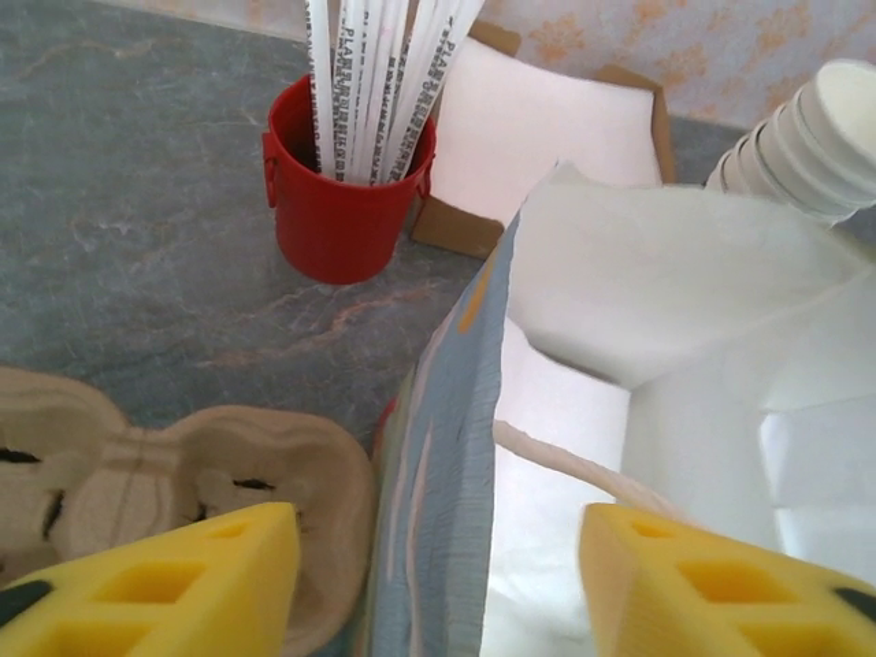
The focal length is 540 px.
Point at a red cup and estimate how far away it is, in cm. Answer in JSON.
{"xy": [338, 229], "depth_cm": 33.6}
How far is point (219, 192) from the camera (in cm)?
40.5
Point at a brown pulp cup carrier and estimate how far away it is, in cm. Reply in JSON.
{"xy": [92, 482], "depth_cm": 22.2}
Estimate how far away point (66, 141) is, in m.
0.39
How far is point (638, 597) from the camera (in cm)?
7.1
